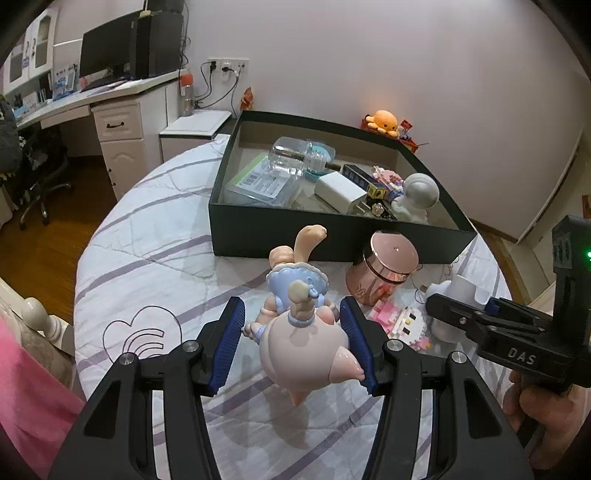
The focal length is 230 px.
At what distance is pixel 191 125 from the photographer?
3.279 ft

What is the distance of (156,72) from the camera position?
72.8 cm

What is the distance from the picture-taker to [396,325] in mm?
149

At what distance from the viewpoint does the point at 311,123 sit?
32.0 cm

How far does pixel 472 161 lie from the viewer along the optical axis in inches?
51.51

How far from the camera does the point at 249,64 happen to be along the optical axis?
0.98 metres

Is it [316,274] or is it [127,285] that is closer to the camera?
[316,274]

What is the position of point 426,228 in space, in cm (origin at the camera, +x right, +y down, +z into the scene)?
(12.2, -1.4, 17.8)

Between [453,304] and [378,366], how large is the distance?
11.1 centimetres

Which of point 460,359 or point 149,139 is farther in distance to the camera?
point 149,139

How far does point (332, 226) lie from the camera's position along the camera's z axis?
168mm

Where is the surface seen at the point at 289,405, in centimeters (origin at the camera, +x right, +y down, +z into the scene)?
(-0.1, 10.2, 11.6)

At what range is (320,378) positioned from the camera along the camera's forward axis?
76mm

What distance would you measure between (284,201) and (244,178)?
45mm

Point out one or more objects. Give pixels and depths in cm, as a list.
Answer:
- pink doll [295,332]: 8.2 cm
- dark box [280,236]: 17.2 cm

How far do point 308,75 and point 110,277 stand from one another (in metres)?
1.35

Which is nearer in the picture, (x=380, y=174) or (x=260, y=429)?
(x=260, y=429)

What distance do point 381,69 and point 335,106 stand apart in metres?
0.39
